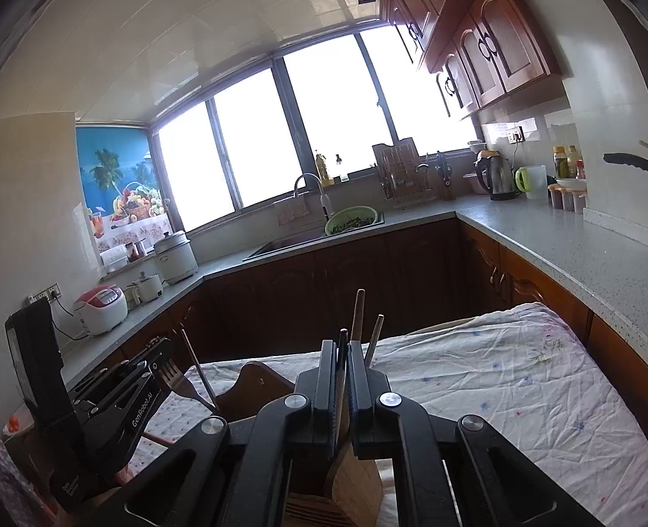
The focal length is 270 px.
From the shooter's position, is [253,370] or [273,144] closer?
[253,370]

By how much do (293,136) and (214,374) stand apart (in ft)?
5.991

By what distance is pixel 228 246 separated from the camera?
2074mm

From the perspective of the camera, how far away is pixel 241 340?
1.596 meters

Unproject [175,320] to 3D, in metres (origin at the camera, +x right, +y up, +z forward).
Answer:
(-0.769, -0.282, 1.222)

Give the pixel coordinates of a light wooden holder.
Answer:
(354, 490)

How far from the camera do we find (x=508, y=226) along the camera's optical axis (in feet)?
2.287

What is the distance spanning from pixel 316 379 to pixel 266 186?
2.128m

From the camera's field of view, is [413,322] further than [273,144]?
No

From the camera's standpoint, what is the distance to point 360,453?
0.209ft

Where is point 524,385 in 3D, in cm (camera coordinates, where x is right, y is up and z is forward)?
(25.9, -15.6, 25.2)

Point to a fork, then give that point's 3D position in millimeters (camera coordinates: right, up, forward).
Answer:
(175,378), at (-135, -100, 198)

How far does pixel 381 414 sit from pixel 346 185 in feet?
5.731

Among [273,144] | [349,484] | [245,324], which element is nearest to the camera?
[349,484]

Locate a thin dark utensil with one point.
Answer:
(342, 372)

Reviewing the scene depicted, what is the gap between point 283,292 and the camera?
143.0 cm

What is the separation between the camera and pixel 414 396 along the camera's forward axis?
1.055 feet

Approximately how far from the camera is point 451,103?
51.83 inches

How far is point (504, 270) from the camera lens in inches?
27.70

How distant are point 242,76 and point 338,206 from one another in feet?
4.625
